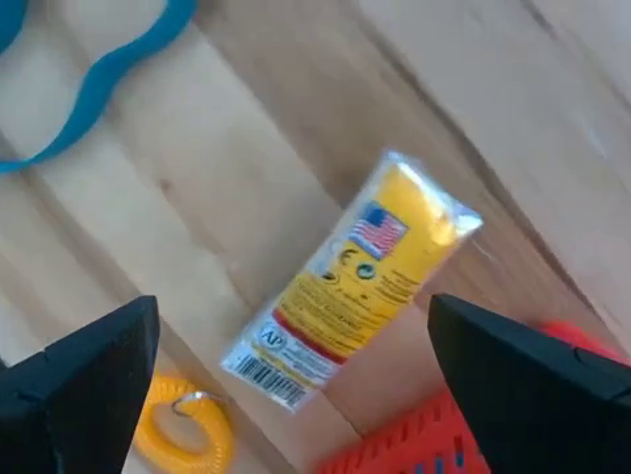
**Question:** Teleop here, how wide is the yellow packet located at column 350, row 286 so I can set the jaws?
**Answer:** 1.2 inches.

